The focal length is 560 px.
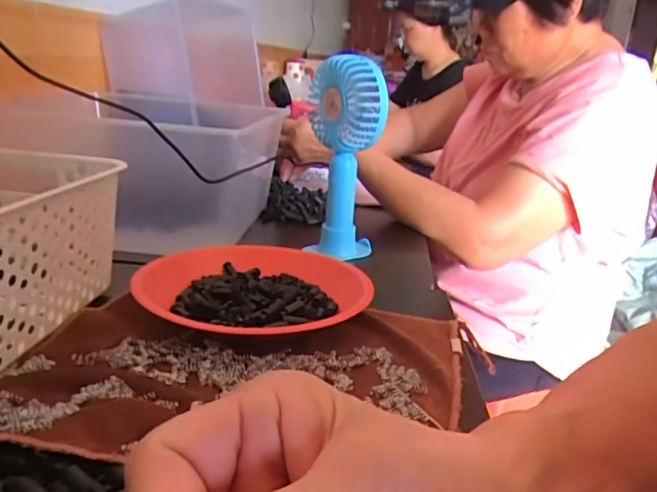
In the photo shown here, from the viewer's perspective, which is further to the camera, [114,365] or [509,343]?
[509,343]

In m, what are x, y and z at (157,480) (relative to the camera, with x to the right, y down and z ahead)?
(-0.042, 0.057, 0.140)

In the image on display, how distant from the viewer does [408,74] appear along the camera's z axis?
89.34 inches

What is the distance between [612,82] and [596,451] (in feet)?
2.350

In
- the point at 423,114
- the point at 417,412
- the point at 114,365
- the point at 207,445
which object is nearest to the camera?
the point at 207,445

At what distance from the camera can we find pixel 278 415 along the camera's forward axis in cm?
15.9

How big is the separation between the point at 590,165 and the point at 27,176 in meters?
0.707

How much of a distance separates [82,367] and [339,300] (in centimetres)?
20.5

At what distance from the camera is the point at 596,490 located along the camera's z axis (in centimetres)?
21.5

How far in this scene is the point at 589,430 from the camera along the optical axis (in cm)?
22.7

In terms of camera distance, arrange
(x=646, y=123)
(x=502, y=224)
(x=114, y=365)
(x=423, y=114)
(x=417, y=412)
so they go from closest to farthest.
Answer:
(x=417, y=412) → (x=114, y=365) → (x=502, y=224) → (x=646, y=123) → (x=423, y=114)

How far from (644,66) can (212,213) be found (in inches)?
27.26

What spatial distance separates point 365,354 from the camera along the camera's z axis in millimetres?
423

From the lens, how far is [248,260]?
561mm

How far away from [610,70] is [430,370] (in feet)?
2.070

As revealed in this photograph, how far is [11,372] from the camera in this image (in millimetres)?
376

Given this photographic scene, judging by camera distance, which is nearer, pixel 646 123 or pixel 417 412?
pixel 417 412

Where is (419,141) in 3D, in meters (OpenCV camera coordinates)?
(0.189, -0.216, 1.163)

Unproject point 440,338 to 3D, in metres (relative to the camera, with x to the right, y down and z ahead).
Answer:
(0.092, 0.076, 0.462)

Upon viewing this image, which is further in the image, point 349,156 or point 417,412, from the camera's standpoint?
point 349,156

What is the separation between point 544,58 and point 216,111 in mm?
536

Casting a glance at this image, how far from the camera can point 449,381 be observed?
39.6 centimetres

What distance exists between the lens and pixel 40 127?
2.130 ft
